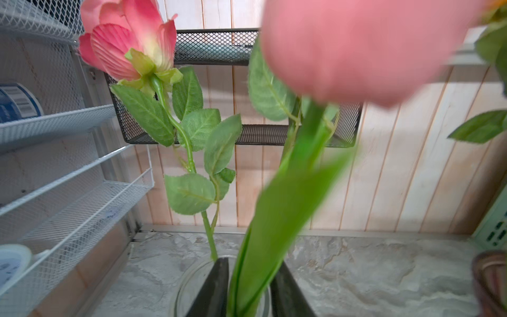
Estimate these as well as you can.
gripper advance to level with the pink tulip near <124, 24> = 8.9 centimetres
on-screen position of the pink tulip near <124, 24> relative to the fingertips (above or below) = Above
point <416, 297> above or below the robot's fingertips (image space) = Below
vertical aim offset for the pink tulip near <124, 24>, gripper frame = Up by 11.2 centimetres
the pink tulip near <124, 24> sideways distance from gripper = Left by 8.7 centimetres
